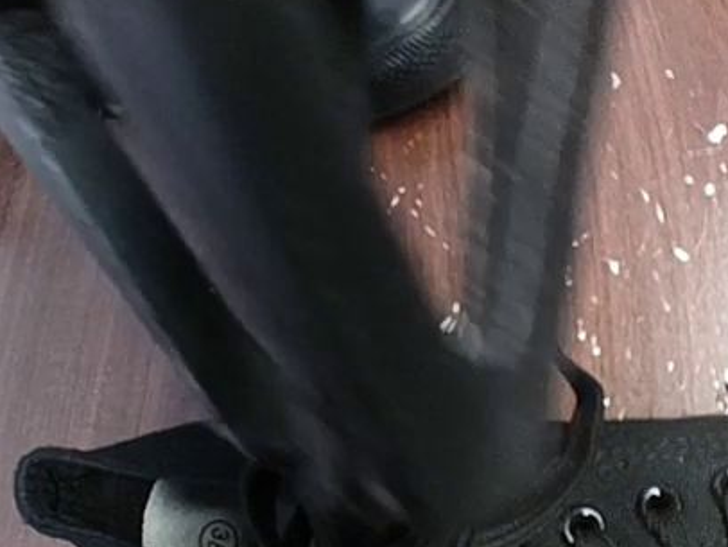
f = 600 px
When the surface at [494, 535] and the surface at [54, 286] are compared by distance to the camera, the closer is the surface at [494, 535].
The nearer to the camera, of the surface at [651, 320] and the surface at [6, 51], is the surface at [6, 51].
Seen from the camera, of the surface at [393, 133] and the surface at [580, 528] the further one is the surface at [393, 133].
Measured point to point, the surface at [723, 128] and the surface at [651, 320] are 74 mm apart.
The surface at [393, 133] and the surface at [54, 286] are 170 mm apart.
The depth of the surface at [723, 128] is 177 mm.
